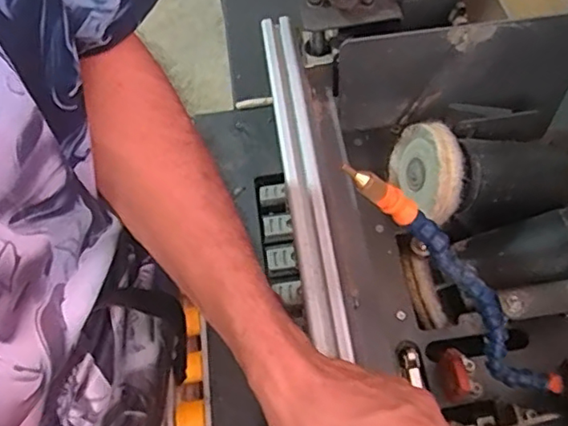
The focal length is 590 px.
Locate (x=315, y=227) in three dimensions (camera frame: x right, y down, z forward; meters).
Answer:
(0.026, 0.011, 0.474)

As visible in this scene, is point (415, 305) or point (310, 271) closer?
point (310, 271)

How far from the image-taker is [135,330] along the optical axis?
0.473 m

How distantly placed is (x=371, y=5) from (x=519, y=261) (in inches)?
11.00

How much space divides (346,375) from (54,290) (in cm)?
17.3

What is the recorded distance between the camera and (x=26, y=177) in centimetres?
25.1

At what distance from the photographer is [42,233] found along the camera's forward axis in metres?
0.290

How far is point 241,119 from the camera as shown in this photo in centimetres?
70.9

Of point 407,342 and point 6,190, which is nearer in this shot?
point 6,190

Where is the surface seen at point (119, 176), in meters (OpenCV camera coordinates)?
(-0.098, -0.022, 0.350)

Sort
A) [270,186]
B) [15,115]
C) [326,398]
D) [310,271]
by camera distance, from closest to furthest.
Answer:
[15,115], [326,398], [310,271], [270,186]

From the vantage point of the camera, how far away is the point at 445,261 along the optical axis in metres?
0.393

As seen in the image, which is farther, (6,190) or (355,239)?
(355,239)

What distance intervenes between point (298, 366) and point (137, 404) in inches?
7.50

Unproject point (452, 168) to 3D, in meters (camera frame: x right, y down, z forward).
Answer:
(0.152, -0.041, 0.524)

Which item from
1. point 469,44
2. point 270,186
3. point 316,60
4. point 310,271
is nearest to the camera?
point 310,271

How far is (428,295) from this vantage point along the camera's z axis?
23.12 inches

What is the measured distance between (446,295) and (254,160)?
26.3 centimetres

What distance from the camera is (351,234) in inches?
19.25

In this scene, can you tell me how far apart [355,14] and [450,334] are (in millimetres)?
314

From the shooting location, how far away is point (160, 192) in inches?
13.73

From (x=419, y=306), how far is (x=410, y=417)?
26.0 centimetres

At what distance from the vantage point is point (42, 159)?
0.835ft
